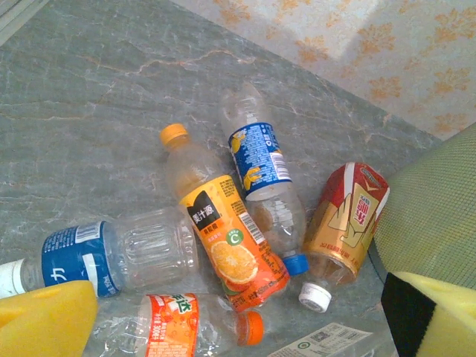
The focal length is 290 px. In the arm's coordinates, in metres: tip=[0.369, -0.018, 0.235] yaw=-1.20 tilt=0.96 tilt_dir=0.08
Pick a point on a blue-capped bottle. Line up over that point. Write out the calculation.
Blue-capped bottle: pixel (275, 207)
Spot straight below the gripper: (163, 308)
Error right in the image ≈ 0.109 m
Error up in the image ≈ 0.100 m
Image right, in the arm's axes = (cos(yaw), sin(yaw)) = (cos(-1.20), sin(-1.20)) = (0.362, -0.932)
Image up, in the arm's axes = (-sin(yaw), cos(yaw)) = (0.932, 0.362)
Move = error right × image right + error up × image up = 0.109 × (0.362, -0.932) + 0.100 × (0.932, 0.362) = (0.133, -0.065) m
Target = tip + move = (0.369, -0.018) + (0.133, -0.065) = (0.502, -0.083) m
Distance to move = √(0.133² + (-0.065)²) = 0.148 m
Lined up before moving (within 0.02 m)? 0.148 ≥ 0.02, so no
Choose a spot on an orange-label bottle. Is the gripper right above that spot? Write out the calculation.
Orange-label bottle: pixel (174, 325)
Spot straight below the gripper: (163, 308)
Error right in the image ≈ 0.009 m
Error up in the image ≈ -0.012 m
Image right, in the arm's axes = (cos(yaw), sin(yaw)) = (cos(-1.20), sin(-1.20)) = (0.362, -0.932)
Image up, in the arm's axes = (-sin(yaw), cos(yaw)) = (0.932, 0.362)
Move = error right × image right + error up × image up = 0.009 × (0.362, -0.932) + (-0.012) × (0.932, 0.362) = (-0.008, -0.013) m
Target = tip + move = (0.369, -0.018) + (-0.008, -0.013) = (0.361, -0.031) m
Distance to move = √((-0.008)² + (-0.013)²) = 0.015 m
Lined up (within 0.02 m)? 0.015 < 0.02, so yes
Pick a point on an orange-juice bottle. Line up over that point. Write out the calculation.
Orange-juice bottle: pixel (251, 273)
Spot straight below the gripper: (163, 308)
Error right in the image ≈ 0.075 m
Error up in the image ≈ 0.030 m
Image right, in the arm's axes = (cos(yaw), sin(yaw)) = (cos(-1.20), sin(-1.20)) = (0.362, -0.932)
Image up, in the arm's axes = (-sin(yaw), cos(yaw)) = (0.932, 0.362)
Move = error right × image right + error up × image up = 0.075 × (0.362, -0.932) + 0.030 × (0.932, 0.362) = (0.055, -0.059) m
Target = tip + move = (0.369, -0.018) + (0.055, -0.059) = (0.424, -0.077) m
Distance to move = √(0.055² + (-0.059)²) = 0.081 m
Lined up before moving (within 0.02 m)? 0.081 ≥ 0.02, so no
